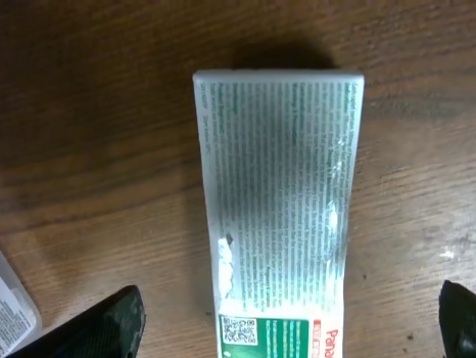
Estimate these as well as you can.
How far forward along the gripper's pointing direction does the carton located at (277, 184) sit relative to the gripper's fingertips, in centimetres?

That'd be 2.4 cm.

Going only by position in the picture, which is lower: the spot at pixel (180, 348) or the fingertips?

The spot at pixel (180, 348) is lower in the picture.

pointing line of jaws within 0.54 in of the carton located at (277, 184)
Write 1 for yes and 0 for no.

0

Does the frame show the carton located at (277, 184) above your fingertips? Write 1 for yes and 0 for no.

1.

